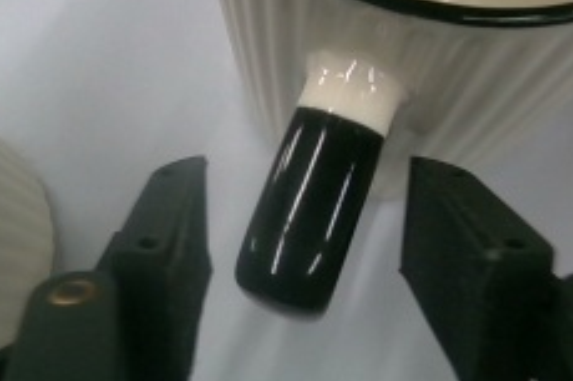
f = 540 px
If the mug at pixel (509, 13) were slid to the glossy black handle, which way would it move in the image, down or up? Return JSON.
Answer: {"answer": "down"}
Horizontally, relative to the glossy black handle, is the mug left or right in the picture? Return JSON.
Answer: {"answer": "right"}
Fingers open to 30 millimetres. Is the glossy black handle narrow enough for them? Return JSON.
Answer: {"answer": true}
